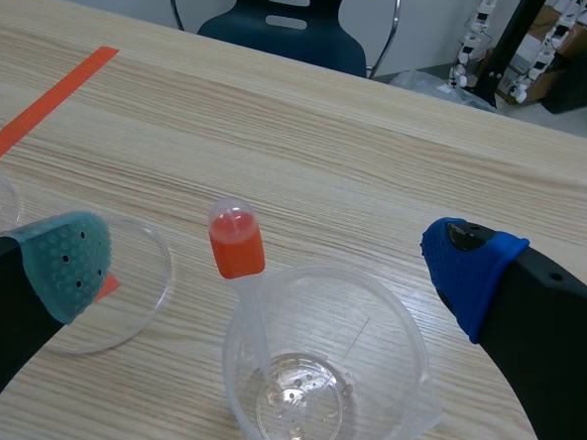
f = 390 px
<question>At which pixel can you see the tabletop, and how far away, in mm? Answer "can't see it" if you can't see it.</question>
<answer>(278, 115), 362 millimeters</answer>
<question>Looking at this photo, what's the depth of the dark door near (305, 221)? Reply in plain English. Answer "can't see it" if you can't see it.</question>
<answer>can't see it</answer>
